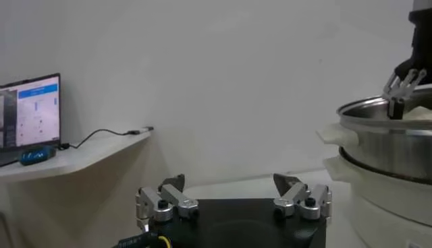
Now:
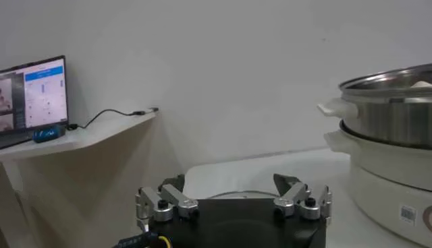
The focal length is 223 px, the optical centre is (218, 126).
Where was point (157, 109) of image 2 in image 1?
[152, 128]
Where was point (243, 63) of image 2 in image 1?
[239, 83]
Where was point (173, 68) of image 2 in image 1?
[169, 87]
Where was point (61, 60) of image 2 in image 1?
[56, 78]
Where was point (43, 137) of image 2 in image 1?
[31, 160]
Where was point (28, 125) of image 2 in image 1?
[18, 144]
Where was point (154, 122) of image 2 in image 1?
[149, 142]
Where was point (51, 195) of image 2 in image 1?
[39, 216]
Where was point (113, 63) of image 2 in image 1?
[109, 81]
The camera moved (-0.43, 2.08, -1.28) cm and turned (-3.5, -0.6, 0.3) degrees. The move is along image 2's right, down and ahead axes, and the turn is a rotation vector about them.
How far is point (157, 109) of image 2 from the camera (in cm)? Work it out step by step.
Same point in image 1: (152, 128)
Lens distortion: small
Without the rotation = (152, 128) rotated by (3.5, 0.6, -0.3) degrees = (154, 115)
Parallax in y = 115 - 109 = 6 px, too small to triangulate
Depth ≈ 74.5 cm
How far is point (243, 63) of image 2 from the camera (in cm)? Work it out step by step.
Same point in image 1: (239, 83)
Lens distortion: small
Without the rotation = (239, 83) rotated by (3.5, 0.6, -0.3) degrees = (241, 69)
Parallax in y = 69 - 63 = 6 px, too small to triangulate
Depth ≈ 67.8 cm
